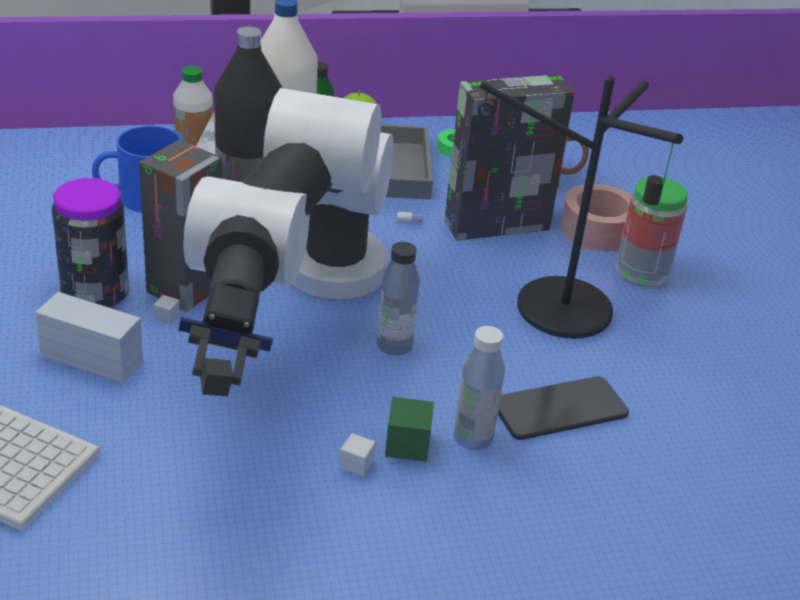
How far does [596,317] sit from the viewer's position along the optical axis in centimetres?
157.3

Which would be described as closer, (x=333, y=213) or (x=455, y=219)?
(x=333, y=213)

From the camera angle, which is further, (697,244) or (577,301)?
(697,244)

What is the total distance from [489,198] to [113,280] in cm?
53.1

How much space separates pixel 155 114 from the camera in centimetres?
201.1

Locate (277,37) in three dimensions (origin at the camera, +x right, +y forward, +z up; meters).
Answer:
(-0.161, 1.586, 0.345)

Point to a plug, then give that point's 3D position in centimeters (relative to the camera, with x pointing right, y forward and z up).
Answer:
(408, 217), at (1.2, 173.7, 11.9)

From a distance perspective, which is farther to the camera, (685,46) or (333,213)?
(685,46)

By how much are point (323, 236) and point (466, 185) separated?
0.231m

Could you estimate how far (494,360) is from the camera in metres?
1.307

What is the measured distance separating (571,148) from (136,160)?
2.342 ft

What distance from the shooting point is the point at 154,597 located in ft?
3.839

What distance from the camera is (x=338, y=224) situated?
5.064ft

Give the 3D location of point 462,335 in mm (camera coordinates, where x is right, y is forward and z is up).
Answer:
(80, 1543, -45)

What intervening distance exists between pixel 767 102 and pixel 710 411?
0.991 meters

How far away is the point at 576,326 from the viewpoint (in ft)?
5.098

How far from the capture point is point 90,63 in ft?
6.346

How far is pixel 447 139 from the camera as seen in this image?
1.920 meters

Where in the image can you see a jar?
(652, 235)
